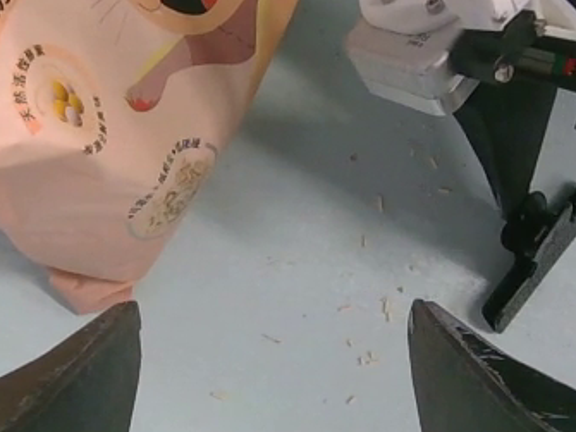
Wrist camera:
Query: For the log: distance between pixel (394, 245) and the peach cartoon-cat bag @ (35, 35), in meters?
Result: Somewhere around 0.214 meters.
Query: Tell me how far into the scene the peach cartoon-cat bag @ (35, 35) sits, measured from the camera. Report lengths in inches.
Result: That's 8.2 inches.
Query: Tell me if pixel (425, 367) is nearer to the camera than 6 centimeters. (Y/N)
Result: N.
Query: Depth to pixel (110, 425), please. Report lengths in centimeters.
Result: It's roughly 12.4 centimeters from the lens.
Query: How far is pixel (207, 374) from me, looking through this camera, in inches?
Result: It's roughly 13.1 inches from the lens.
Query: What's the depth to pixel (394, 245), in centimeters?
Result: That's 35.7 centimeters.
